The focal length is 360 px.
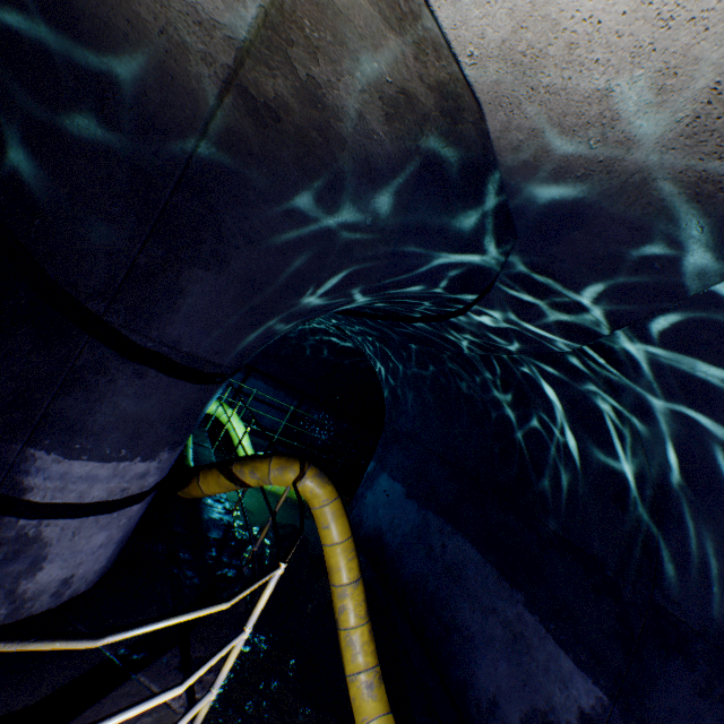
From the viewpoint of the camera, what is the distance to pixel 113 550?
3201 mm

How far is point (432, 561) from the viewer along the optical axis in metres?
6.14

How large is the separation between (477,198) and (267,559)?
21.8ft

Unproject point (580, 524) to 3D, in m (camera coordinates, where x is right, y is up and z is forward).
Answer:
(2.44, -1.81, 4.04)

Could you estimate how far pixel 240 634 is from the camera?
2502mm

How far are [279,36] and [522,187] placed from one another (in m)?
1.17

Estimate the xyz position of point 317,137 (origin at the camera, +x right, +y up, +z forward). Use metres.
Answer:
(-0.22, 1.08, 1.74)

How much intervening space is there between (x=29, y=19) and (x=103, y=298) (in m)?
1.27

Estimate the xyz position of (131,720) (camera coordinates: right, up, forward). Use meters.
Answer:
(-1.51, -2.35, 2.37)

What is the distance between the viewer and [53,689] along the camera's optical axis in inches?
91.0

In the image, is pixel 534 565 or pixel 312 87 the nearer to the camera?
pixel 312 87

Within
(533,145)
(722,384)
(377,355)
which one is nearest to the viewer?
(533,145)

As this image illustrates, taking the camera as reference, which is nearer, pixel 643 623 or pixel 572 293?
pixel 572 293

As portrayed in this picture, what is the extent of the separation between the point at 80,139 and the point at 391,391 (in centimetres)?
725

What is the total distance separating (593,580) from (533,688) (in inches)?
51.8

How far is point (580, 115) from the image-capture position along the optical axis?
120 centimetres

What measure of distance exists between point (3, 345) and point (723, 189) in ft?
11.4

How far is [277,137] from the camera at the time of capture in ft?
5.78

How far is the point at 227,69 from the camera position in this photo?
1.55 m

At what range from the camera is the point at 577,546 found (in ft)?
13.2

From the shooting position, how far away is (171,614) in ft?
5.65

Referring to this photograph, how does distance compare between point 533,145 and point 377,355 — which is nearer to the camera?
point 533,145

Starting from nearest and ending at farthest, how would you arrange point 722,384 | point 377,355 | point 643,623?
point 722,384
point 643,623
point 377,355
